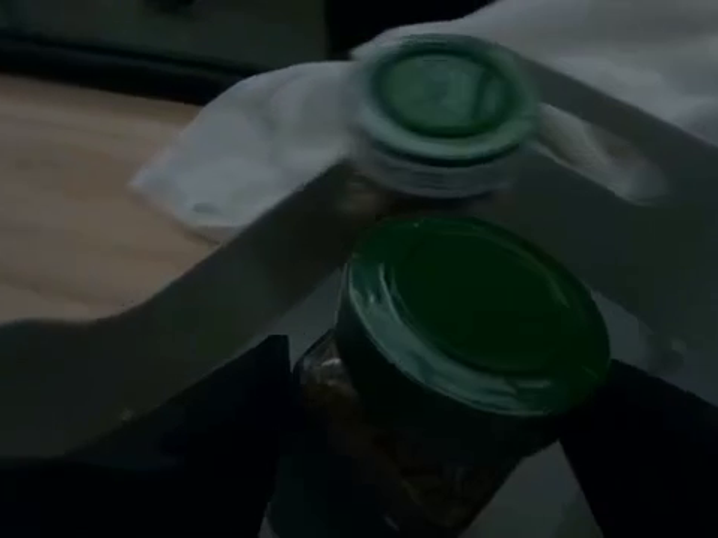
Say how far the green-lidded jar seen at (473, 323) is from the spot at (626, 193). 0.13m.
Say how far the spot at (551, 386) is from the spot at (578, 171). 0.13m.
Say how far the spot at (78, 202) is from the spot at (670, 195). 0.26m.
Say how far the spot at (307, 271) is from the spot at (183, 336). 0.05m.
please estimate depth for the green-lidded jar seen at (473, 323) 0.07m.
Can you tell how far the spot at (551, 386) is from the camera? 0.07m.
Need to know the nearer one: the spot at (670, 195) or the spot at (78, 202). The spot at (670, 195).
